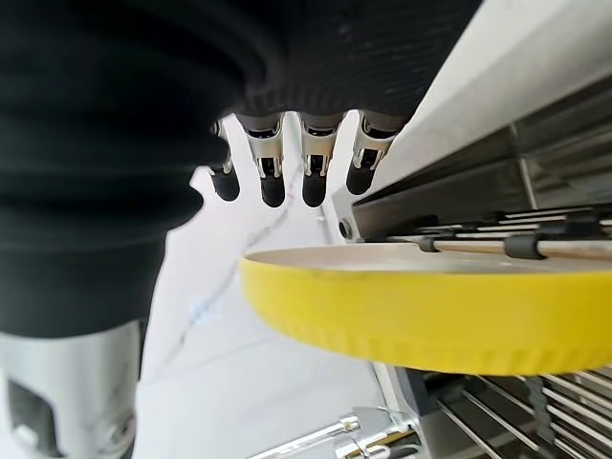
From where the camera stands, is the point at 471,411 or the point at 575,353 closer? The point at 575,353
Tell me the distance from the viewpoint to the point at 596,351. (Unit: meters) Approx. 0.07 m
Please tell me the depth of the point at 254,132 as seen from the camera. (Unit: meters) Approx. 0.12 m
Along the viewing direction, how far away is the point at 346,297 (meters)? Approx. 0.09 m
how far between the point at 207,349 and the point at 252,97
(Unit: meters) Approx. 0.50 m
